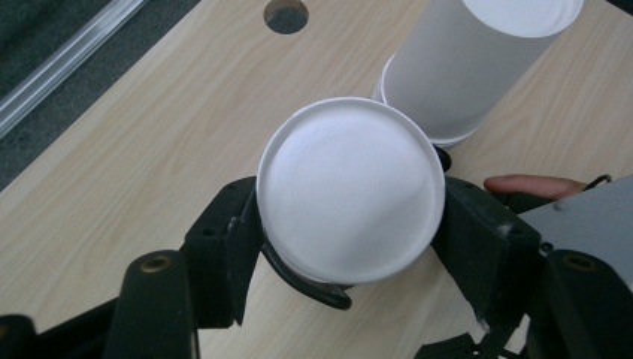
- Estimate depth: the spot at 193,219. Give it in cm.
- About 30.1 cm.
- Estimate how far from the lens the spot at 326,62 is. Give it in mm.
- The spot at 326,62 sits about 345 mm away.
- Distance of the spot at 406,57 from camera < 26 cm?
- yep
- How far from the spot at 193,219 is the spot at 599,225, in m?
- The distance is about 0.286 m.
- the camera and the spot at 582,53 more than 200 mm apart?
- yep
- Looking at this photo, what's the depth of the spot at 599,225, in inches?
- I'd estimate 5.2 in.
